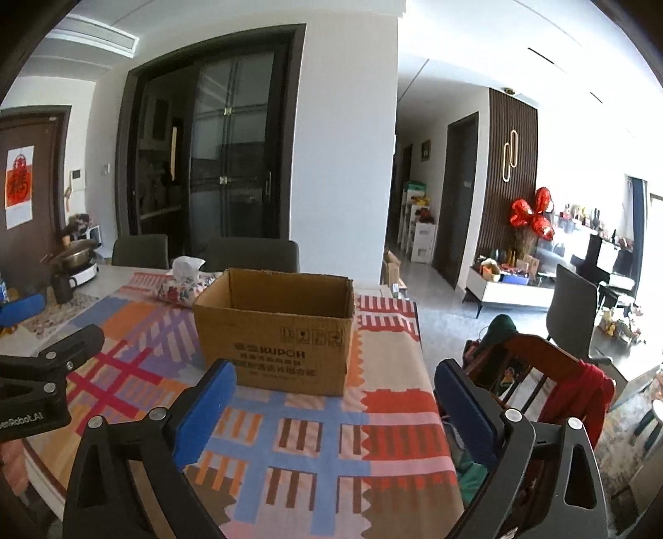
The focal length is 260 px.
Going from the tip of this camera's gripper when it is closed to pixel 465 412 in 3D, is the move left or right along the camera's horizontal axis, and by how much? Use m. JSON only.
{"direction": "right", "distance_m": 0.047}

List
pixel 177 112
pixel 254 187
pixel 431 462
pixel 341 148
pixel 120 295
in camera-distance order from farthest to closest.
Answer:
pixel 177 112
pixel 254 187
pixel 341 148
pixel 120 295
pixel 431 462

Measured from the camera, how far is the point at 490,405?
2.78 inches

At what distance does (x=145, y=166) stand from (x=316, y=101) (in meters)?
2.27

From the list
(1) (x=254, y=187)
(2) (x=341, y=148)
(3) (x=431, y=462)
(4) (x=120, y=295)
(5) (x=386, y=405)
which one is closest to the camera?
(3) (x=431, y=462)

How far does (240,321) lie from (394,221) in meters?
4.80

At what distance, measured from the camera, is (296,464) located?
0.850 ft

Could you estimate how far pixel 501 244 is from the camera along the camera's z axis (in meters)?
2.21

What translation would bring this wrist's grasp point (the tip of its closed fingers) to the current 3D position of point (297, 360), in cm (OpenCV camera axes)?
(-5.4, 6.7, 21.5)

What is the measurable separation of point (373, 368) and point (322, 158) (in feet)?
4.18

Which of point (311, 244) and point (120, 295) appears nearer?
point (120, 295)

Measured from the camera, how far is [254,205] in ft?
5.16

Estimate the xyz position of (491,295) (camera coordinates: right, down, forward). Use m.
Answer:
(1.419, 0.093, 2.017)

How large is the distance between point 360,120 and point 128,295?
4.679ft

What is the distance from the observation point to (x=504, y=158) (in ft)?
5.99

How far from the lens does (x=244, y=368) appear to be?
1.178 feet

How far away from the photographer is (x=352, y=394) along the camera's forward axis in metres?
0.39

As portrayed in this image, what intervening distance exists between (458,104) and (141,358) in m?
3.64

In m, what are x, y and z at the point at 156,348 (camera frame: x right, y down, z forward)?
(-0.373, 0.130, 0.426)

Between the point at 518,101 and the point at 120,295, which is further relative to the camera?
the point at 518,101

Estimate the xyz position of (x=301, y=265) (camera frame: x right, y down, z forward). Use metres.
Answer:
(-0.214, -0.129, 1.612)

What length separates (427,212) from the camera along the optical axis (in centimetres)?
359.5

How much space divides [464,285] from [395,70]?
7.131ft

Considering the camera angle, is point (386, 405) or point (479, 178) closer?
point (386, 405)

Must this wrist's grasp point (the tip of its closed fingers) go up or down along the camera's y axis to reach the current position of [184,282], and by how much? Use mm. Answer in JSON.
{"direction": "up", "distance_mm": 44}

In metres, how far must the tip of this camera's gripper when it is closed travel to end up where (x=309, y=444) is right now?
0.24

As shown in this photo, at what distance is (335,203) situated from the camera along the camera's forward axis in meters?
1.46
